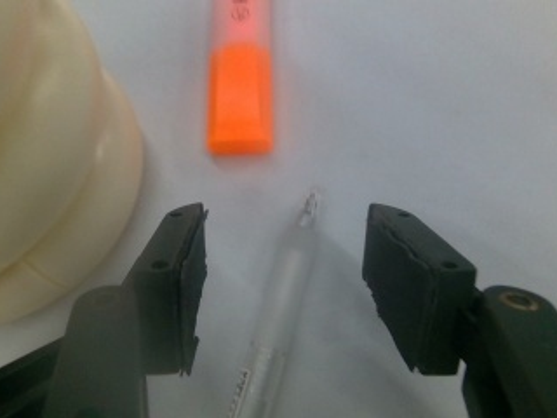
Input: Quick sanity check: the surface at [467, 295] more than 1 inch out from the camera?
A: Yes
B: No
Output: A
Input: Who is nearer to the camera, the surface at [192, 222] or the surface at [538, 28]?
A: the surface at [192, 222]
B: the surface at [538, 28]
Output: A
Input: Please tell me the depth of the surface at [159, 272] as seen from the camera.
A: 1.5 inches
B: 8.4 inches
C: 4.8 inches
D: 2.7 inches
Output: D
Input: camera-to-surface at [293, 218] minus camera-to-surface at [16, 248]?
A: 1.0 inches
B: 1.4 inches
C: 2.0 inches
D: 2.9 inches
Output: C
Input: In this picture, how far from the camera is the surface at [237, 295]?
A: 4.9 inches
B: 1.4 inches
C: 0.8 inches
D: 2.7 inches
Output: A
